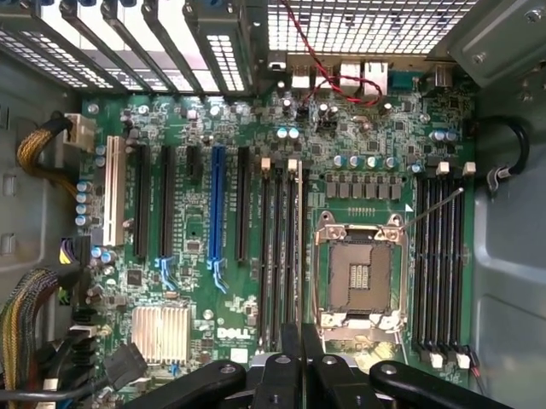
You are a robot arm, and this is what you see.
**Question:** does the camera sit more than 45 cm from the motherboard @ column 317, row 192
**Answer:** nope

**Question:** please estimate depth for the spot at column 333, row 315
**Answer:** approximately 27.0 cm

**Question:** I want the one farther from the camera, the spot at column 420, row 390 or the spot at column 488, row 344.
**Answer:** the spot at column 488, row 344

**Question:** Range to the spot at column 309, row 215?
**Answer:** approximately 27.3 cm

**Question:** please estimate depth for the spot at column 64, row 201
**Answer:** approximately 26.5 cm

**Question:** how far away is the spot at column 366, row 358 from the camera in this shot
**Answer:** approximately 27.2 cm

**Question:** What distance separates the spot at column 49, row 332 from the camera?
**Answer:** approximately 26.2 cm

